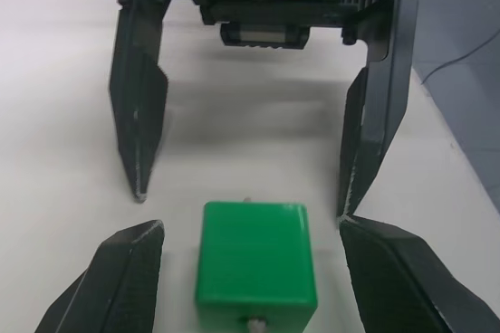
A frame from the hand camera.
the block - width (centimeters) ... 2.7
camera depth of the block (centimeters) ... 8.6
